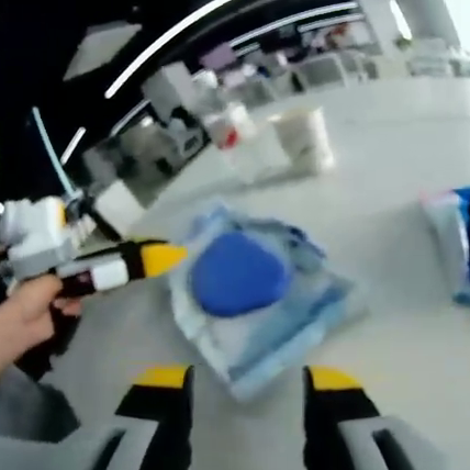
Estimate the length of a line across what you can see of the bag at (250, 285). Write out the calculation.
Actual size ≈ 12.6 cm
Endpoints: (185, 336), (310, 241)
Size in the image = √((310 - 185)² + (336 - 241)²) = 157 px
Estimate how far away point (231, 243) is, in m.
0.228
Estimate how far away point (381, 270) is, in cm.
14.5
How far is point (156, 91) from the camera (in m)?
3.973
